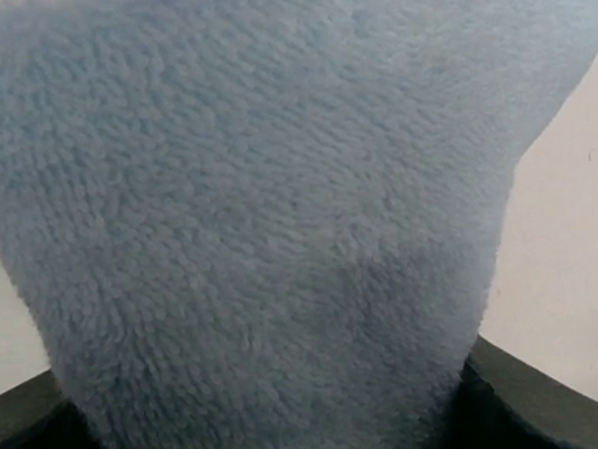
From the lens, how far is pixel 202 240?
73 mm

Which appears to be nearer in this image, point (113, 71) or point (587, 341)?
point (113, 71)

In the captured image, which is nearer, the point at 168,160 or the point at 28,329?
the point at 168,160

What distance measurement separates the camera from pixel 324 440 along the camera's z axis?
0.282 feet

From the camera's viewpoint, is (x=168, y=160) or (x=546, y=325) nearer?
(x=168, y=160)

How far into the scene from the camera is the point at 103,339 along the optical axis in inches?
3.05

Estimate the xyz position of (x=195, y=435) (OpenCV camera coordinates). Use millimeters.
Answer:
(-14, 29, 84)

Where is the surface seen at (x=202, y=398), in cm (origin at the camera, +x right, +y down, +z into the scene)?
(-1.3, 2.3, 8.1)

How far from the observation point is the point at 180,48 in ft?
0.215

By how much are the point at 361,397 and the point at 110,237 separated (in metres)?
0.042

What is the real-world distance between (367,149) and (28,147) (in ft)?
0.131

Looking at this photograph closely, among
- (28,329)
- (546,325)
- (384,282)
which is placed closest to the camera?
(384,282)

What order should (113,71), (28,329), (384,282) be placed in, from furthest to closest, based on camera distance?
1. (28,329)
2. (384,282)
3. (113,71)

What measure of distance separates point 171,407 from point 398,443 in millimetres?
34

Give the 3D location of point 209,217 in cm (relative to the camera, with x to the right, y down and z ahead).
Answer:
(-1.0, -0.1, 7.2)

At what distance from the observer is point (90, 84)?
0.064 meters

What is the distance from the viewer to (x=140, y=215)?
0.230 feet

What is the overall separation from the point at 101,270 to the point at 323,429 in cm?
3.8

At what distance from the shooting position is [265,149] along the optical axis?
2.86 inches

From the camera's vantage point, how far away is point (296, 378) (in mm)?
82

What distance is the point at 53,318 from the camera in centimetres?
7.7

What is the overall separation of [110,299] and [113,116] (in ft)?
0.074
